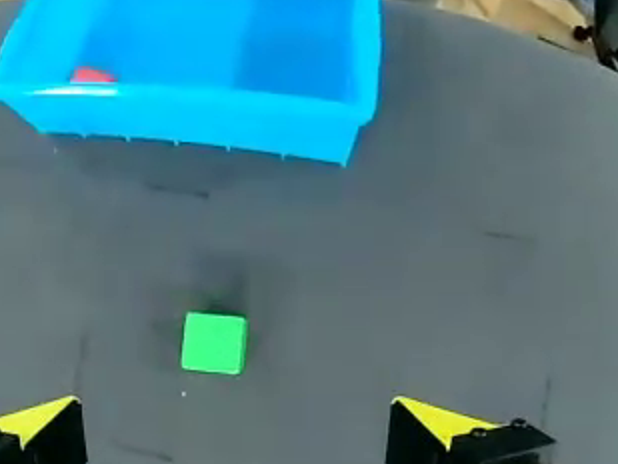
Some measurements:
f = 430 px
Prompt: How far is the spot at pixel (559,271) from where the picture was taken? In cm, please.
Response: Approximately 25 cm

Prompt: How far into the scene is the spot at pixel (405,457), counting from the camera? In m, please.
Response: Approximately 0.10 m

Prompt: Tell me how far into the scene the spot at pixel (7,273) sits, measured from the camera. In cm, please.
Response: Approximately 23 cm

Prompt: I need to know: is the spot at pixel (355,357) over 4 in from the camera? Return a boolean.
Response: True

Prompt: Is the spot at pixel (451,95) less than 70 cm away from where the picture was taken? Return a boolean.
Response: True

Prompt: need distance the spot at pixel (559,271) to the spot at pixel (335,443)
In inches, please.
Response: Approximately 7 in

